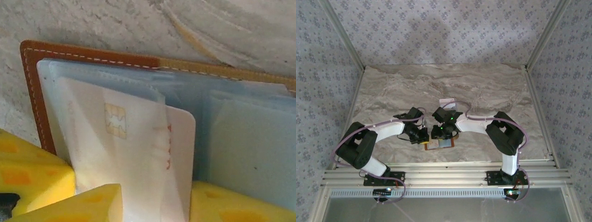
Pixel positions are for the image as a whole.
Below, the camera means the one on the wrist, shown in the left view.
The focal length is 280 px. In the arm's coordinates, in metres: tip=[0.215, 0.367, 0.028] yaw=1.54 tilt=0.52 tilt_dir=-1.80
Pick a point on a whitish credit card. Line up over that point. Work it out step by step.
Whitish credit card: pixel (135, 132)
Spot straight below the gripper: (154, 195)
Gap right in the image ~ -0.006 m
Gap up in the image ~ 0.023 m
Image right, in the arm's axes = (cos(yaw), sin(yaw)) = (cos(1.54), sin(1.54)) = (0.031, 1.000)
Image up, in the arm's axes = (-sin(yaw), cos(yaw)) = (-1.000, 0.031)
Move = gap right * image right + gap up * image up = -0.006 * (0.031, 1.000) + 0.023 * (-1.000, 0.031) = (-0.023, -0.005) m
New position = tip + move = (0.215, 0.367) + (-0.023, -0.005) = (0.192, 0.362) m
Distance to move = sqrt((-0.023)**2 + (-0.005)**2) = 0.024 m
Lined up before the move (within 0.02 m)? 0.024 >= 0.02, so no
